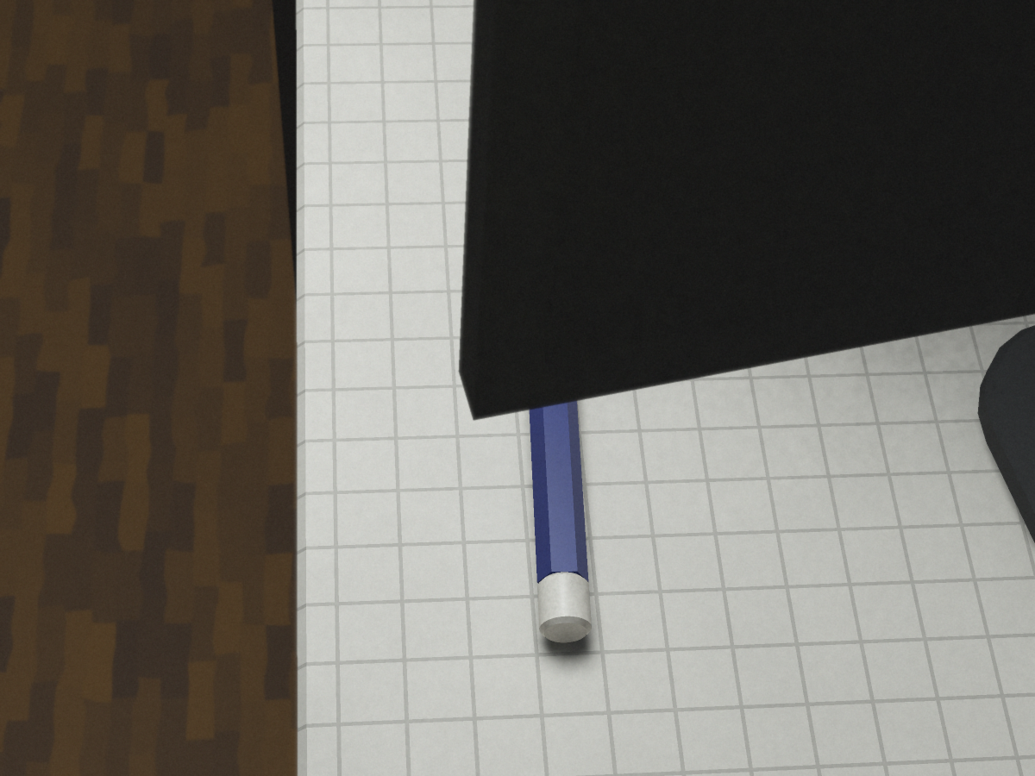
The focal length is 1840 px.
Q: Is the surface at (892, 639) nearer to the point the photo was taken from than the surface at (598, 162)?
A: No.
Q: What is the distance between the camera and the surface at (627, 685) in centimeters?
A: 38 cm.
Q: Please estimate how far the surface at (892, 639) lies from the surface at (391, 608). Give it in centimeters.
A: 11 cm.
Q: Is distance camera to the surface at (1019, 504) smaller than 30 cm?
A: No.
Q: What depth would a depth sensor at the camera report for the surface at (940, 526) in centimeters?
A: 41 cm.
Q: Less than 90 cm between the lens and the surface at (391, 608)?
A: Yes.
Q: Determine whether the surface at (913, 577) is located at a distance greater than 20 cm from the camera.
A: Yes.
